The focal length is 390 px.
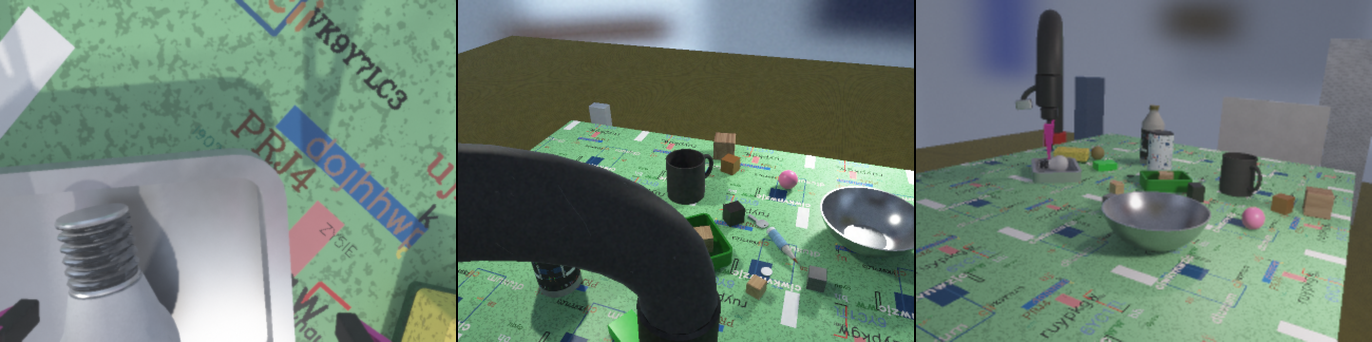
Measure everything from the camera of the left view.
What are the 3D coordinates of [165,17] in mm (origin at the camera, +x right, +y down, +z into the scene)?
(-25, -60, 152)

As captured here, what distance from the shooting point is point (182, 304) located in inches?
6.54

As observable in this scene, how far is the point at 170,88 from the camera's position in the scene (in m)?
0.16

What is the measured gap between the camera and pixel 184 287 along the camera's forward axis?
165mm

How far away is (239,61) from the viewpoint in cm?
15.5

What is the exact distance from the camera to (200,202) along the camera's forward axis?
0.16 metres

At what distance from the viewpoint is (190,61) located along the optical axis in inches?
6.09

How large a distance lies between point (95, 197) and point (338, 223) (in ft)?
0.33

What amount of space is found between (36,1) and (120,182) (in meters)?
0.08

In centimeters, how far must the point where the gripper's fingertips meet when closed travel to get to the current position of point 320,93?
9.8

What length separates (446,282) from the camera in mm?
172

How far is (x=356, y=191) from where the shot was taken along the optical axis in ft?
0.54

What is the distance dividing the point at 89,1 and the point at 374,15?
110mm

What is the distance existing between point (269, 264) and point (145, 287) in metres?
0.04

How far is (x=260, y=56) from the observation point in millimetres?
155

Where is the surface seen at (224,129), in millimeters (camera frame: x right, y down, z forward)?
(-1, -17, 159)

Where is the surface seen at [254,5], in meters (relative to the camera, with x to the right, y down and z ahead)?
(0.010, -0.064, 0.153)

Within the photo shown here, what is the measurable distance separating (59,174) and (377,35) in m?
0.13

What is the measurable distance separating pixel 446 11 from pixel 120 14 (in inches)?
5.02
